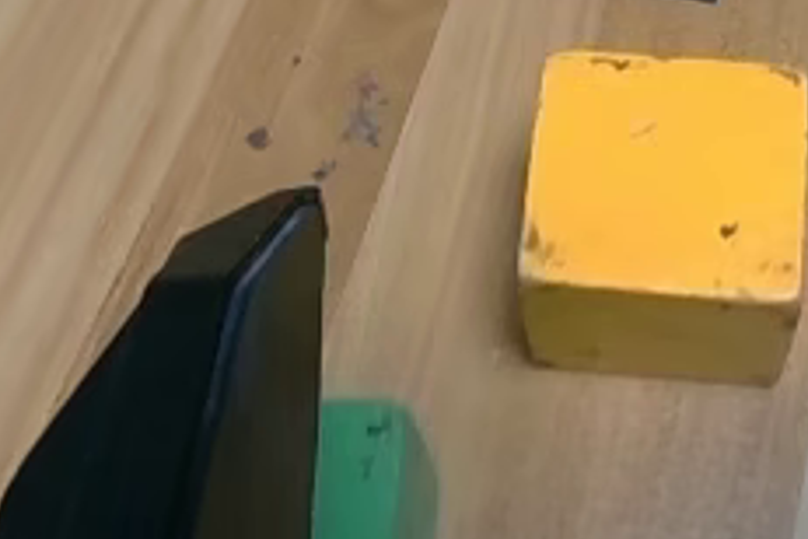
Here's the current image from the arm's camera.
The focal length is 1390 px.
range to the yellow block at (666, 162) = 20 cm.
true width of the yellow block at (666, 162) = 4 cm.
